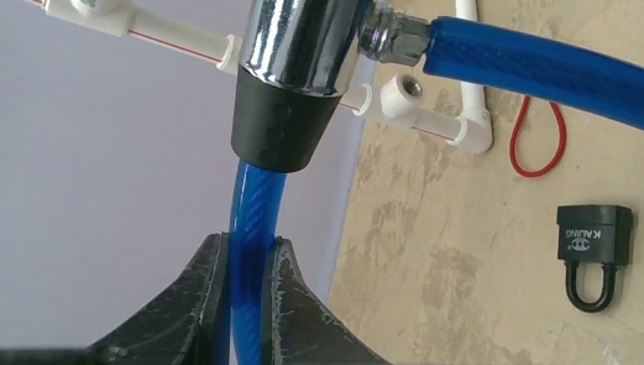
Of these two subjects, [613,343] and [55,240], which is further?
[55,240]

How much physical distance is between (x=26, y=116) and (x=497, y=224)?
1.973 ft

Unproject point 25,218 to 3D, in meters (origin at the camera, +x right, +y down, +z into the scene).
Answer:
(-0.394, 0.048, 0.675)

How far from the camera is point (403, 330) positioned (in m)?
0.670

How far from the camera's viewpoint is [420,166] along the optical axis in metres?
0.720

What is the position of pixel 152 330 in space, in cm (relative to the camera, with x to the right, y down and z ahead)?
(-2.6, 2.3, 8.1)

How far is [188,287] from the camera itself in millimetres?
101

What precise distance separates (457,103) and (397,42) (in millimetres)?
602

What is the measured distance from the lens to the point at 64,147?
0.696 m

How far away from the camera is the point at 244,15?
812mm

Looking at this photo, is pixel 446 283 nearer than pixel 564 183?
No

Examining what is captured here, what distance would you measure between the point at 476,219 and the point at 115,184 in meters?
0.477

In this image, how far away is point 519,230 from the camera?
55.4 cm

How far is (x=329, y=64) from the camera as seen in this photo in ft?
0.336

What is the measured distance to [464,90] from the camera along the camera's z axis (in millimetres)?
638

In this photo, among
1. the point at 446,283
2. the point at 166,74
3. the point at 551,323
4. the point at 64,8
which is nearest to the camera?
the point at 64,8

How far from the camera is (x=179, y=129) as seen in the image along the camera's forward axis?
0.765 metres

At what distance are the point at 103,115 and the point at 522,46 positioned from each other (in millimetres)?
705

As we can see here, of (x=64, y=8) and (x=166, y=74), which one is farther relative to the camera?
(x=166, y=74)

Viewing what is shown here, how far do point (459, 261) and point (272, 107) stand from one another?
54.6cm

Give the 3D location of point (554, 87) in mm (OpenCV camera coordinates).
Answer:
(46, -19, 109)

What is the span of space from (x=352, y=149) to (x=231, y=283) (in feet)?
2.538

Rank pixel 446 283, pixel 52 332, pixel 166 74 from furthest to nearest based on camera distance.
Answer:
pixel 166 74 → pixel 52 332 → pixel 446 283
